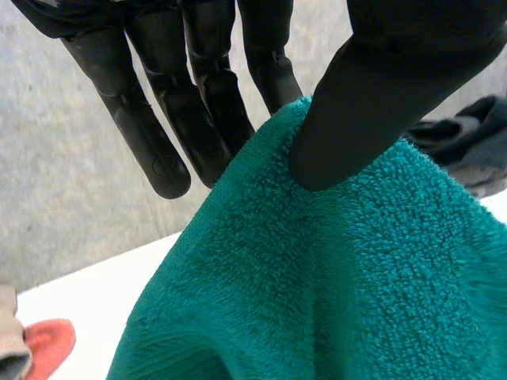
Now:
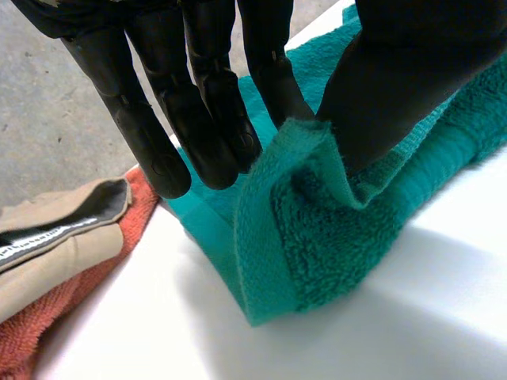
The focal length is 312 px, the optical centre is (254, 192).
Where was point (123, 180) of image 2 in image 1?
[25, 355]
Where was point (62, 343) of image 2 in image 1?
out of view
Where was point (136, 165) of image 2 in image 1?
[88, 267]
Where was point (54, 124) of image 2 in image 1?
[31, 215]
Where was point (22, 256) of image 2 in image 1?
out of view
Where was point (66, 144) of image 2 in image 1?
[34, 234]
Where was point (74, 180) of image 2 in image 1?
[24, 266]
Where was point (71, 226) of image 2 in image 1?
out of view
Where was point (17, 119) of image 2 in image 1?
[1, 203]
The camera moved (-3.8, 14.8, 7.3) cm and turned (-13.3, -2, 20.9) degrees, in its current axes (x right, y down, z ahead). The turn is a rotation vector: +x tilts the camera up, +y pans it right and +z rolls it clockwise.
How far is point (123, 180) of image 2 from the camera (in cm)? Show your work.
In image 1: (25, 355)
Lens distortion: small
Corrected for the turn = (25, 355) rotated by (13.3, 2, -20.9) degrees = (116, 328)
Shift in y = 328 − 180 = 148 px
Pixels from centre = 328 − 192 = 136 px
Depth = (focal length × move down − pixels from centre × move ahead) ÷ shift = (312 × 14.8 − 136 × 7.3) ÷ 148 = (4617.6 − 992.8) ÷ 148 = 3624.8 ÷ 148 = 24.5 cm
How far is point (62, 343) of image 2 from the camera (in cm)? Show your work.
In image 1: out of view, so can't triangulate
Estimated depth ≈ 17.6 cm
